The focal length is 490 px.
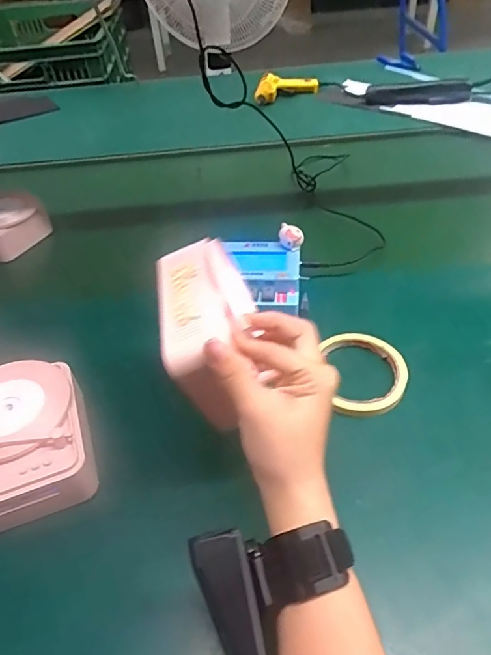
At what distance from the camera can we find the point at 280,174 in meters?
0.901

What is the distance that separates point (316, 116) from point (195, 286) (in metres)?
0.749

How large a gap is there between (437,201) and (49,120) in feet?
2.680

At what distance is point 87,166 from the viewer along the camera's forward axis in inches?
34.71

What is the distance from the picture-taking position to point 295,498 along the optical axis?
28.5cm

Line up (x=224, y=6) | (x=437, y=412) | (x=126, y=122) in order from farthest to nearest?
(x=224, y=6), (x=126, y=122), (x=437, y=412)

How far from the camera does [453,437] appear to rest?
16.65 inches

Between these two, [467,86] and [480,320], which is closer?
[480,320]

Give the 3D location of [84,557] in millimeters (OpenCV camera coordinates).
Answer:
(-123, 176, 376)

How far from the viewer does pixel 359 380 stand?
476mm

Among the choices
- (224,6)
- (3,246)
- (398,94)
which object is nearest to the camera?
(3,246)

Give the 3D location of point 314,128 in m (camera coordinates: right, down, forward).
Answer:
(0.130, -0.376, 0.928)

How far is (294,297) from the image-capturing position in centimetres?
51.9

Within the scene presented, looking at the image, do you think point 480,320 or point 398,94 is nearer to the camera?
point 480,320

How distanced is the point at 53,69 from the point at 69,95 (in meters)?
0.296

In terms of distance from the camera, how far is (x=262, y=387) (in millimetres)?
304

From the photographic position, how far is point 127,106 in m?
1.096

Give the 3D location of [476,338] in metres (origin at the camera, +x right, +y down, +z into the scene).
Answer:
(0.231, 0.011, 0.490)

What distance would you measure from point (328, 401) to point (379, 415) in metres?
0.150

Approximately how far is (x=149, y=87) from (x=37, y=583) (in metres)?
1.044

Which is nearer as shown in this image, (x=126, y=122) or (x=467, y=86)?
(x=467, y=86)

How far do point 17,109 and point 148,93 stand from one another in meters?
0.293

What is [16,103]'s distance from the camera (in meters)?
1.103
